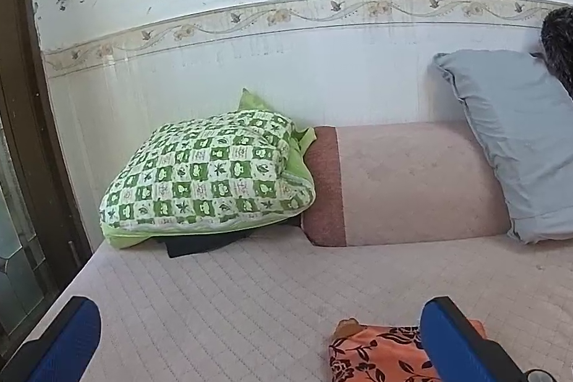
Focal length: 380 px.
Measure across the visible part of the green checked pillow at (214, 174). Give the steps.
Physical size ~ 50.4 cm
Opposite edges: (104, 198), (301, 156)
Size in pixels = sqrt((301 - 104)**2 + (198 - 156)**2) = 201 px
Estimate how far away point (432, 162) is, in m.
0.86
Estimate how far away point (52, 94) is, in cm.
119.1
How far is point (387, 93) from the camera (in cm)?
105.6
